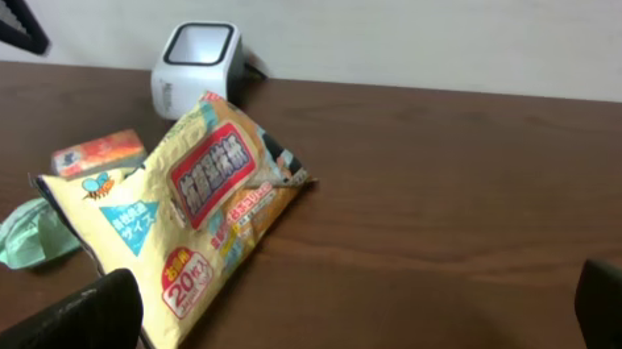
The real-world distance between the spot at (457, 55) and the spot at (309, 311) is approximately 42.5 centimeters.
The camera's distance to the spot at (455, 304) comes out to 29.1 centimeters.
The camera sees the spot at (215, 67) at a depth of 49.5 centimeters.
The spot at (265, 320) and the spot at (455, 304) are 12.9 centimeters apart.
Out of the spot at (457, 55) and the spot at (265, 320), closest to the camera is the spot at (265, 320).
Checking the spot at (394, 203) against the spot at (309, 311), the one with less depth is the spot at (309, 311).
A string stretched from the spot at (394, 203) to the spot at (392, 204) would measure 0.3 centimeters.
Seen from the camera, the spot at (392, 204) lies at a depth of 38.2 centimeters.
